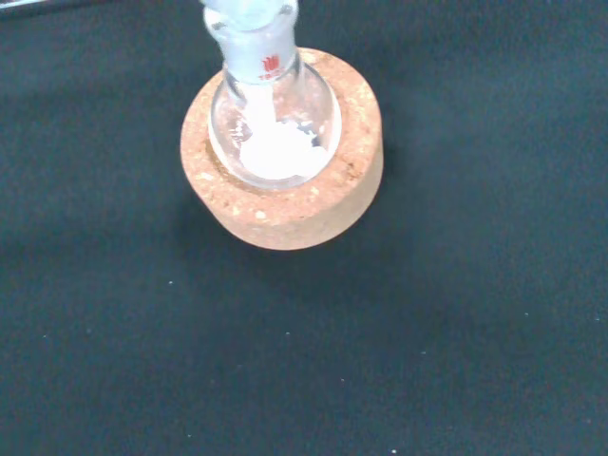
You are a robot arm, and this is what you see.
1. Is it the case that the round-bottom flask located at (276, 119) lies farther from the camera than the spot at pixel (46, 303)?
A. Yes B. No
B.
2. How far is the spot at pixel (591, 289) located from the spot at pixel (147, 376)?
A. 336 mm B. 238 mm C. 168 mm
C.
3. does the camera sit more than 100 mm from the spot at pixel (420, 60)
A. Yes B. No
A.
